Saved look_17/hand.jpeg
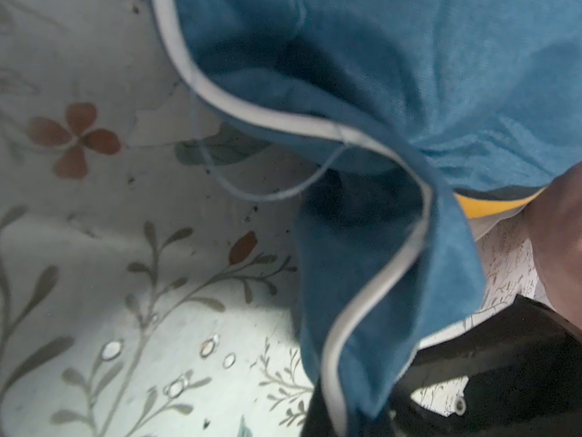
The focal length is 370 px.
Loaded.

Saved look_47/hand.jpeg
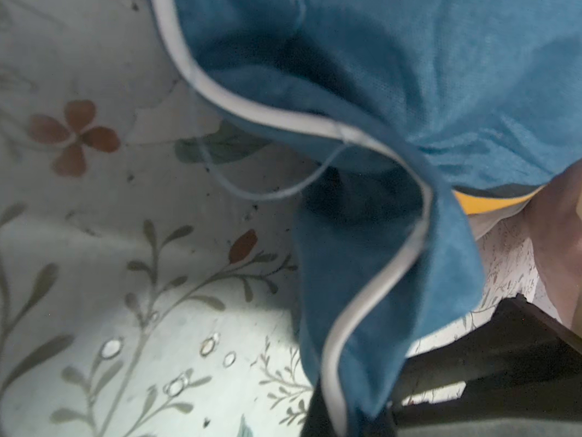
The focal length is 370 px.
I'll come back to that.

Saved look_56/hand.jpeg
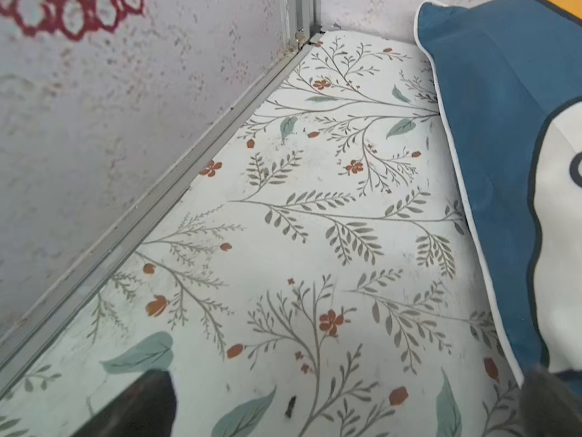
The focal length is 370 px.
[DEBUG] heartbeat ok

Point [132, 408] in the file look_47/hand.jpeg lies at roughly 0.11m from the camera.
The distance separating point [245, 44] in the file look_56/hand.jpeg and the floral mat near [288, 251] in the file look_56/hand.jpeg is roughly 0.23m.
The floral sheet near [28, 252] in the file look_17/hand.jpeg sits 0.08m from the camera.
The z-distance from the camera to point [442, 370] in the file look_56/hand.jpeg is 0.19m.
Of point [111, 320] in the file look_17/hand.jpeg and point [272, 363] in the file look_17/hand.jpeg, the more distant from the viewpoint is point [272, 363] in the file look_17/hand.jpeg.
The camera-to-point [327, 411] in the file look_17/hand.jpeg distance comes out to 0.08m.
